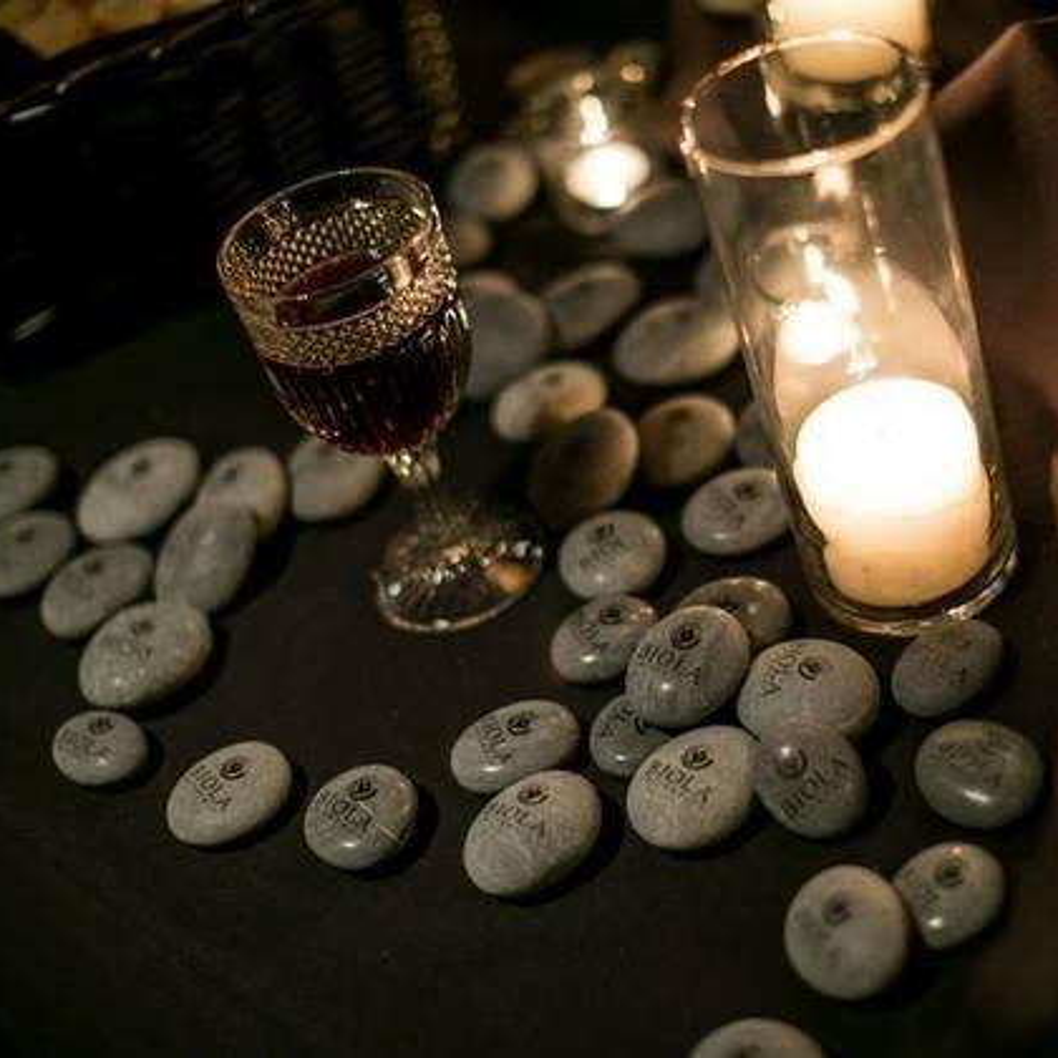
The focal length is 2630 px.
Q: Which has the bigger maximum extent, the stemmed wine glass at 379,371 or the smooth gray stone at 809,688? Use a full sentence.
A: In actual size, the bigger of the smooth gray stone at 809,688 and the stemmed wine glass at 379,371 is the stemmed wine glass.
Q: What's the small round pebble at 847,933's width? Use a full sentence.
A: To fit around the small round pebble at 847,933, the fingers should spread 4.1 centimeters.
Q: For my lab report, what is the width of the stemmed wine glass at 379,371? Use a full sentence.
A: From the image, the width of the stemmed wine glass at 379,371 is estimated at 7.0 centimeters.
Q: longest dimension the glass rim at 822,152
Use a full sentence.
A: The estimated length of the glass rim at 822,152 is 7.9 centimeters.
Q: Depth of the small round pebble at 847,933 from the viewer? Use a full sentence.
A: The camera depth at the small round pebble at 847,933 is 80.8 centimeters.
